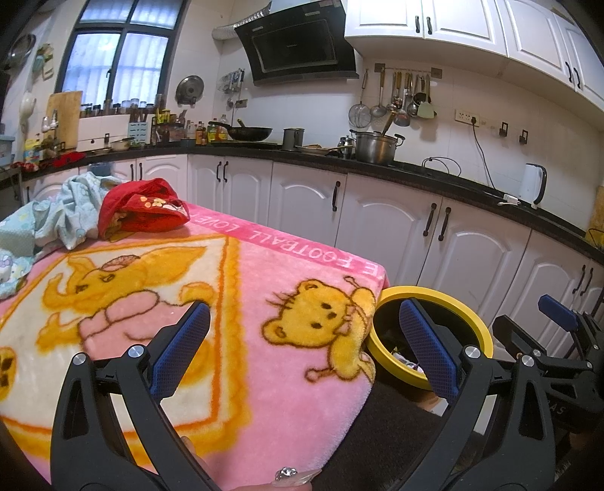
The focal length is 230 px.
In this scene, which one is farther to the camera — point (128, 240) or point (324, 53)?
point (324, 53)

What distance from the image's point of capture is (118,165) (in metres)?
1.06

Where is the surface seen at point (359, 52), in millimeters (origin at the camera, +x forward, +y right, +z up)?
(1086, 366, 1187)

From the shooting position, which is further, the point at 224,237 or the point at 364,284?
the point at 224,237

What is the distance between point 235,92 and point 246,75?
197 mm

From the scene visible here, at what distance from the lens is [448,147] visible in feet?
3.49

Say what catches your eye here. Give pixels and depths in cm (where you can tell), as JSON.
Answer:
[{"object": "pale blue cloth", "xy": [64, 212]}, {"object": "pink cartoon blanket", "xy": [264, 272], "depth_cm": 38.2}, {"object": "red cloth", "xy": [144, 210], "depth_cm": 40.3}]

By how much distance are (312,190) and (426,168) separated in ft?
2.14

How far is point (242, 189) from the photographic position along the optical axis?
126.2 centimetres

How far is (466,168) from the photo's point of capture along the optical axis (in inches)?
40.85

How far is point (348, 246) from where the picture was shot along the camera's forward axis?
0.99m

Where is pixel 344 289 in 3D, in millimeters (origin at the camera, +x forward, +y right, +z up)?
(362, 68, -79)

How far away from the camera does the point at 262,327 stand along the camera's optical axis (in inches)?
10.35

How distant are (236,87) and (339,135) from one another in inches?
47.22

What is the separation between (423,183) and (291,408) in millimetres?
799

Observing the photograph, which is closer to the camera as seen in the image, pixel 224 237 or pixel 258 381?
pixel 258 381

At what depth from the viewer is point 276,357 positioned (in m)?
0.22

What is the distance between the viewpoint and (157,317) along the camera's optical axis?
0.24 metres
